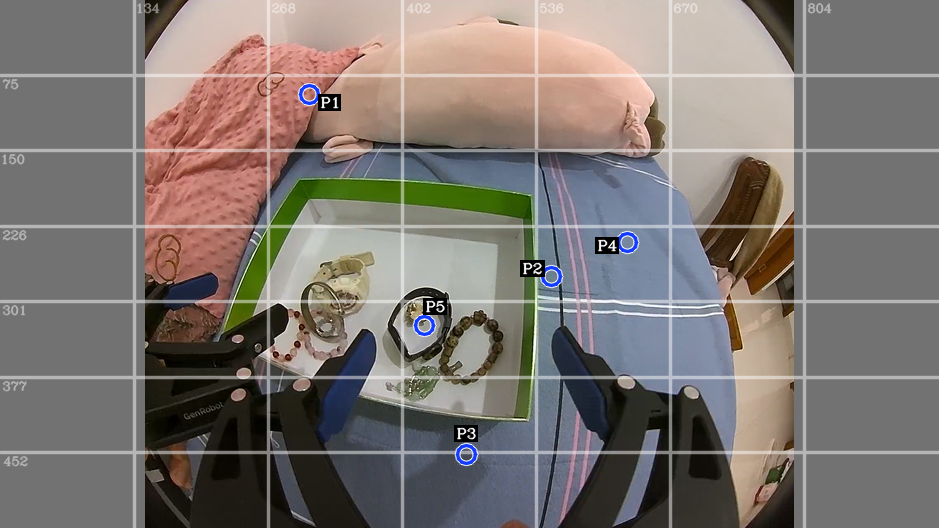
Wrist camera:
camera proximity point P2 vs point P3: point P3
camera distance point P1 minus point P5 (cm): 6.6
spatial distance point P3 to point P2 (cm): 21.0
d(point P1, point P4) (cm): 58.1
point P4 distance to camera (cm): 31.8
